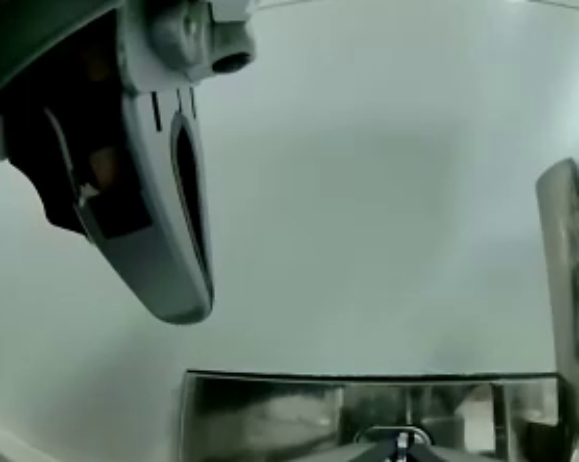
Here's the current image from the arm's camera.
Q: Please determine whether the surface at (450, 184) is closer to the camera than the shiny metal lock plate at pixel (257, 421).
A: no
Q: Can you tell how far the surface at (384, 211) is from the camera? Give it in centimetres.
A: approx. 19.9 centimetres
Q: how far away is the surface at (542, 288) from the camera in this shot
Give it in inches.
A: approx. 5.4 inches
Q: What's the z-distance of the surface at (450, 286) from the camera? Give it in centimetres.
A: approx. 16.0 centimetres
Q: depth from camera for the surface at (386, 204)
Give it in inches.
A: approx. 7.9 inches
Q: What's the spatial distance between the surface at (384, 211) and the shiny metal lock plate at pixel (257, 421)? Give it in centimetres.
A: approx. 14.7 centimetres
